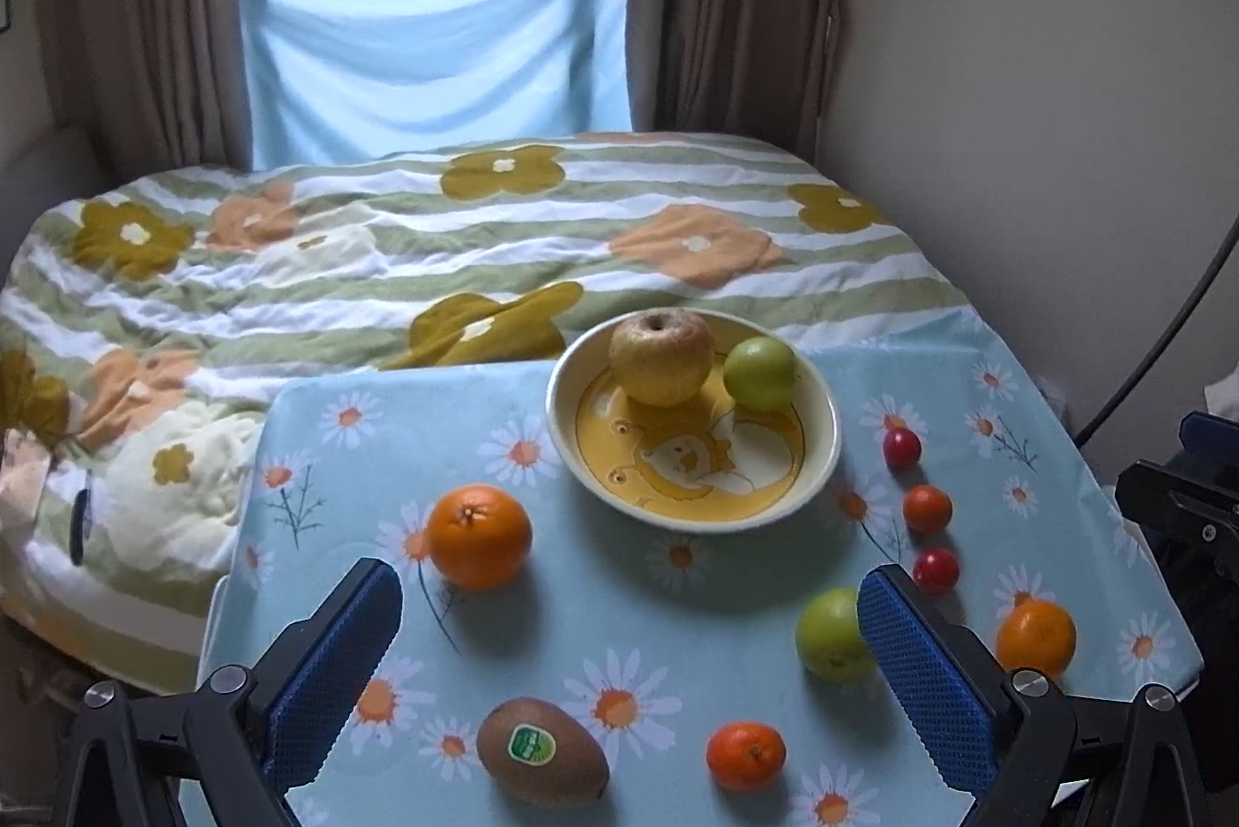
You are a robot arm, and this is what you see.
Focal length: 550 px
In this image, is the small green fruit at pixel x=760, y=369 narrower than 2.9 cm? No
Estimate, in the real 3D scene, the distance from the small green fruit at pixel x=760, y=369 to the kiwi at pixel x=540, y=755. 27.4 cm
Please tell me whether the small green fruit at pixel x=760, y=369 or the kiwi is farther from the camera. The small green fruit
